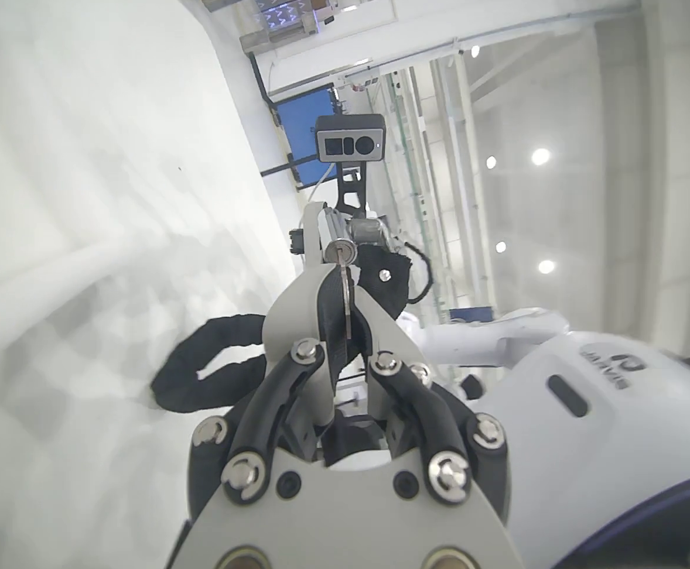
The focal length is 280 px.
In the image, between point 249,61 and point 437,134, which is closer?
point 249,61

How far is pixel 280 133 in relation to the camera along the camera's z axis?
15.298ft

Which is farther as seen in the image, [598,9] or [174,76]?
[598,9]

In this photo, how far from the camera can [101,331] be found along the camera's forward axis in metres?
0.194

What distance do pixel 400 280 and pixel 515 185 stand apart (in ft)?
18.078

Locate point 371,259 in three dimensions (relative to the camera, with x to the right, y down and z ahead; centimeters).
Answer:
(1.8, -1.6, 18.4)

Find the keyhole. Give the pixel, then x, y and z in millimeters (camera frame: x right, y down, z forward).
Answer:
[342, 252], at (-1, -18, 157)

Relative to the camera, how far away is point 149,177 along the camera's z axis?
29.1cm

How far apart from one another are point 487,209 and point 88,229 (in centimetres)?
593.8

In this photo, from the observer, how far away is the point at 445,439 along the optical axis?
0.063 m

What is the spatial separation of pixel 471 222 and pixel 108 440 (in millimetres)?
5875

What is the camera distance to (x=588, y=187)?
12.602 ft

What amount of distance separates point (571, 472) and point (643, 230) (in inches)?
204.53

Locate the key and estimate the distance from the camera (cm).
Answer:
(347, 298), 12.4 cm

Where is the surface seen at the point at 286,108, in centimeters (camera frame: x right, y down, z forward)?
(-93.7, -279.9, 435.5)

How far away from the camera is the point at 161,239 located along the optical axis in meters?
0.284

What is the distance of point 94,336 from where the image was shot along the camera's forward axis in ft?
0.614

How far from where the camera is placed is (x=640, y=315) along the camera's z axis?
390.4cm
